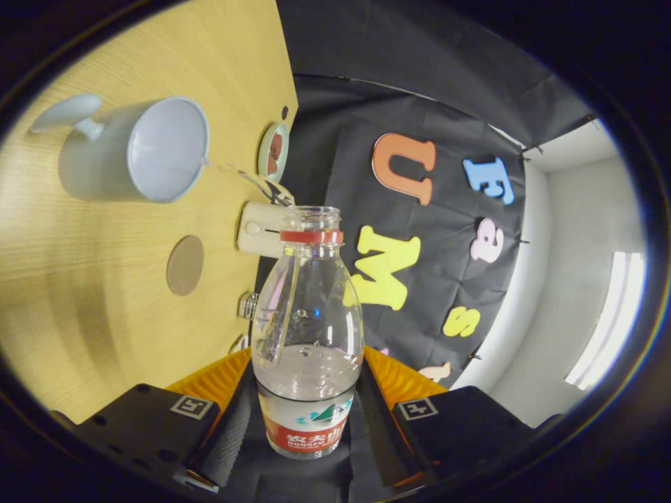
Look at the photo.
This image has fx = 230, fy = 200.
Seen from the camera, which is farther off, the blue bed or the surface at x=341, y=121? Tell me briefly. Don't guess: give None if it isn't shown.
None
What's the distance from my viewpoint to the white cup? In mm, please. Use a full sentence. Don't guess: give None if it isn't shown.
The range from the camera to the white cup is 71 mm.
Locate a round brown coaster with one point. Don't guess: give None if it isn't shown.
x=184, y=265
